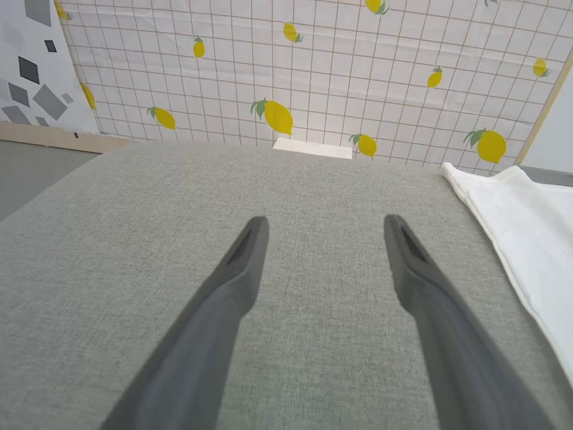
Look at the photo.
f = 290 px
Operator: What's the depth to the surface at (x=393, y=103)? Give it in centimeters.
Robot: 72.6 cm.
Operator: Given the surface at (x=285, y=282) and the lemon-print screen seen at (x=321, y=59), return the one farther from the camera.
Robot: The lemon-print screen seen at (x=321, y=59).
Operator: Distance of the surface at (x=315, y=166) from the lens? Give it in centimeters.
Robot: 31.2 cm.
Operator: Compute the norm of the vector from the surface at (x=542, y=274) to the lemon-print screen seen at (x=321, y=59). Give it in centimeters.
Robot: 67.4 cm.
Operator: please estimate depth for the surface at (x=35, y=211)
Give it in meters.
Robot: 0.264 m.
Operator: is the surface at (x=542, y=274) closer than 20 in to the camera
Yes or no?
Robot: Yes.
